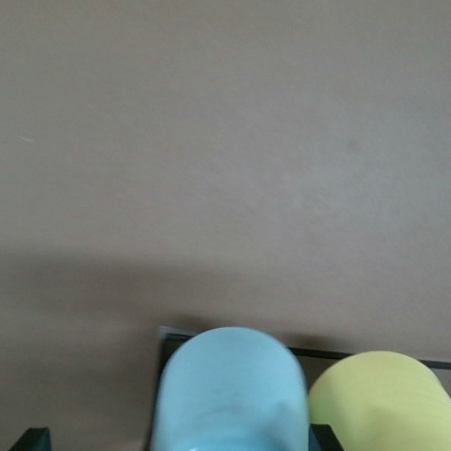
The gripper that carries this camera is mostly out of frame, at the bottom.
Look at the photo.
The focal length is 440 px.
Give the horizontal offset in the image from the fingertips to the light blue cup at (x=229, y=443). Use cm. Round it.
Close to 2 cm right.

